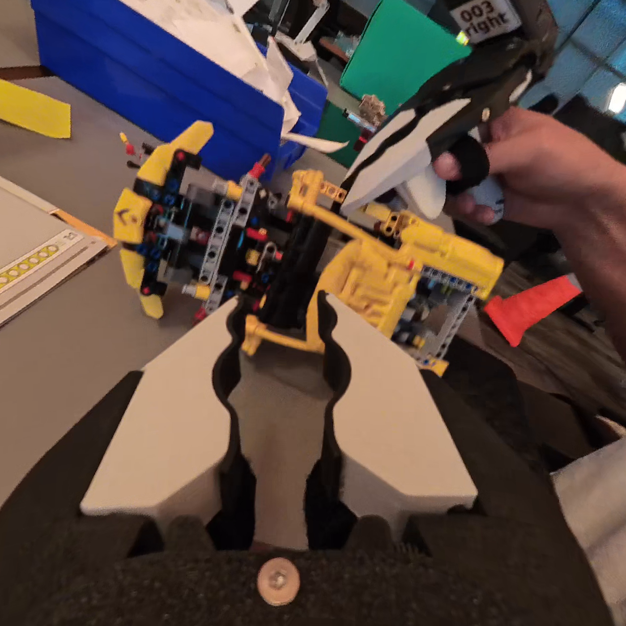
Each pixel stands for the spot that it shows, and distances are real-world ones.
Straight-line distance, the spot at pixel (223, 531) to the spot at pixel (481, 361): 30.5 centimetres.
In camera coordinates, the spot at pixel (205, 480) has a depth of 6.4 centimetres.
Looking through the camera, the spot at pixel (31, 80) is about 36.5 centimetres away.
Along the camera's viewing axis, the spot at pixel (122, 44) is 35.5 centimetres out.
